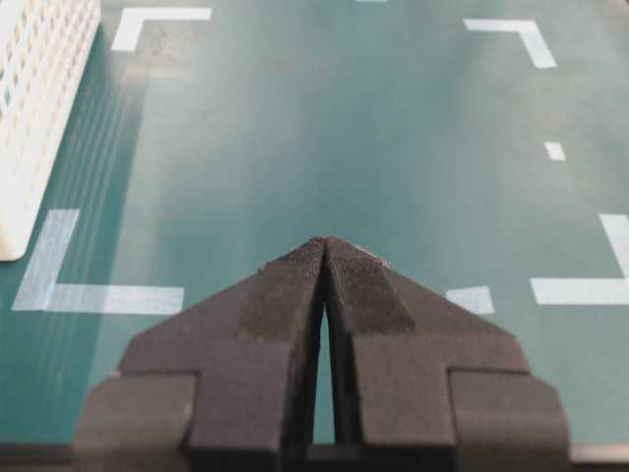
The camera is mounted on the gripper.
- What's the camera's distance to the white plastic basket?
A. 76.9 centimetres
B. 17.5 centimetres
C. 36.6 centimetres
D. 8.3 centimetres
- C
